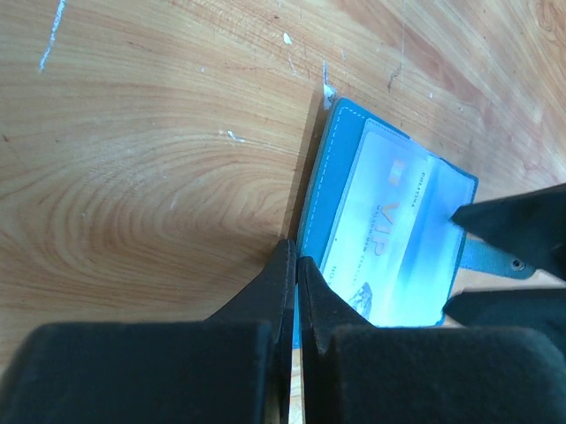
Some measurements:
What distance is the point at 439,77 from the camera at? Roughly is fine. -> 8 in
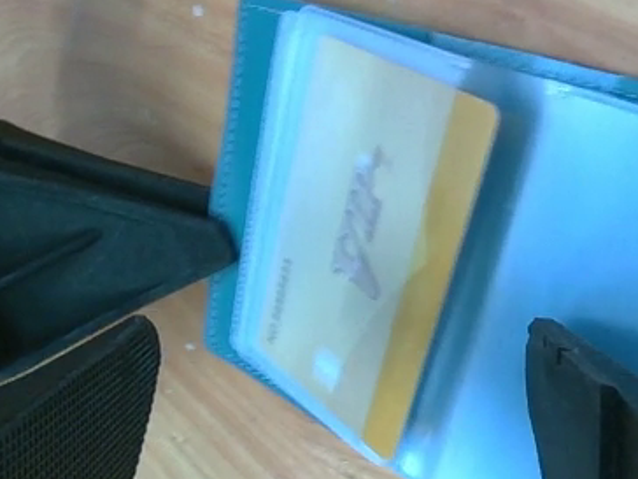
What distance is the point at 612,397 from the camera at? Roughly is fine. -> 4 in
